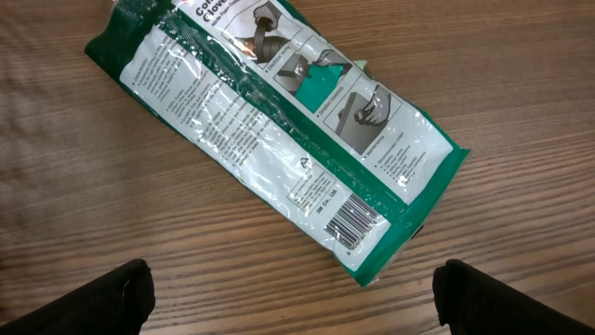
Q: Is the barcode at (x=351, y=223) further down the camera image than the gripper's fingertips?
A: no
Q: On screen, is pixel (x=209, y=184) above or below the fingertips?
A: above
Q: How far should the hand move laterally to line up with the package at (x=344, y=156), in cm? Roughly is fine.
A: 3 centimeters right
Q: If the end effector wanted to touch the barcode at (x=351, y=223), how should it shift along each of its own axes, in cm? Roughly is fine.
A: 4 centimeters right; 7 centimeters down; 12 centimeters forward
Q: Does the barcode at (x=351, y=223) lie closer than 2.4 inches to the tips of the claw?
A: no
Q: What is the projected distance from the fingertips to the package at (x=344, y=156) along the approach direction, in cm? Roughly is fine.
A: about 14 centimeters
